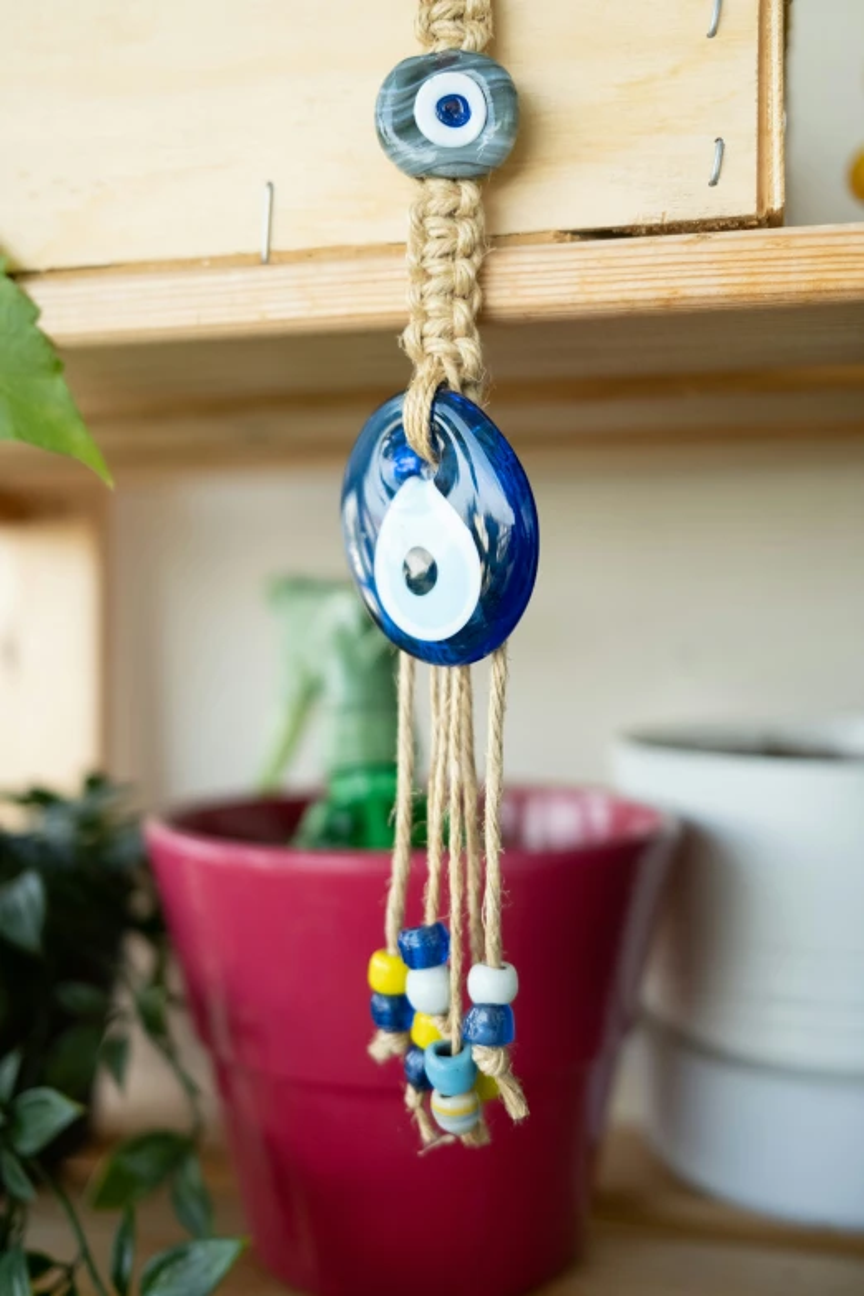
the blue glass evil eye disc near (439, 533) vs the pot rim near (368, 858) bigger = pot rim
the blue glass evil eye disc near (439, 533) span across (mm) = 46
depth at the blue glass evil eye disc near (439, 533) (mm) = 392
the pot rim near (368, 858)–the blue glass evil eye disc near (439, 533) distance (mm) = 116
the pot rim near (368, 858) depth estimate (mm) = 467
